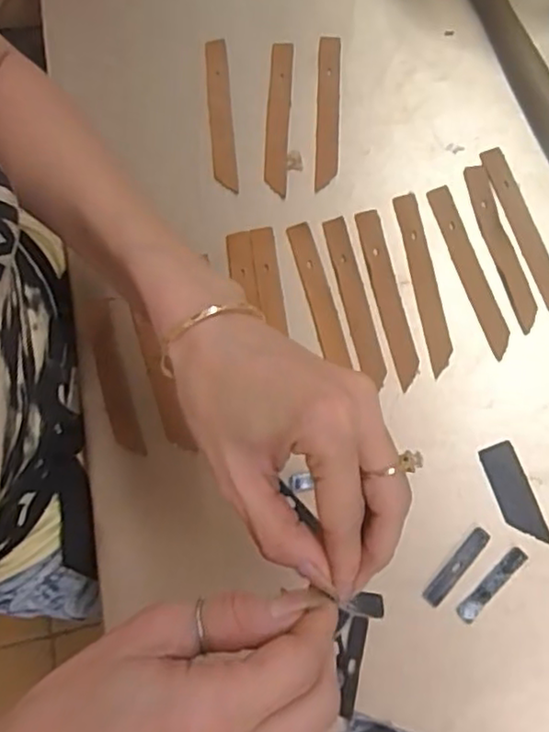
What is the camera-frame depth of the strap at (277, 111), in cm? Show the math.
Edge pixels: (281, 43), (274, 191)
Real size across the view ≈ 11.1 cm
Size in pixels = √((281 − 274)² + (191 − 43)²) = 148 px
Focal length ≈ 640 px
Depth = focal length × real size ÷ size in pixels = 640 × 11.1 ÷ 148 = 48.0 cm
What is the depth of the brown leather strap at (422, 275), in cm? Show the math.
Edge pixels: (401, 195), (443, 371)
Real size across the view ≈ 12.6 cm
Size in pixels = √((443 − 401)² + (371 − 195)²) = 181 px
Depth = focal length × real size ÷ size in pixels = 640 × 12.6 ÷ 181 = 44.6 cm
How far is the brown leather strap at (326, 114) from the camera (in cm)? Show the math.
Edge pixels: (329, 37), (326, 187)
Real size across the view ≈ 11.4 cm
Size in pixels = √((329 − 326)² + (187 − 37)²) = 150 px
Depth = focal length × real size ÷ size in pixels = 640 × 11.4 ÷ 150 = 48.6 cm
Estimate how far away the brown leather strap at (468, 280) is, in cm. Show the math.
Edge pixels: (434, 189), (505, 352)
Real size across the view ≈ 12.4 cm
Size in pixels = √((505 − 434)² + (352 − 189)²) = 178 px
Depth = focal length × real size ÷ size in pixels = 640 × 12.4 ÷ 178 = 44.6 cm
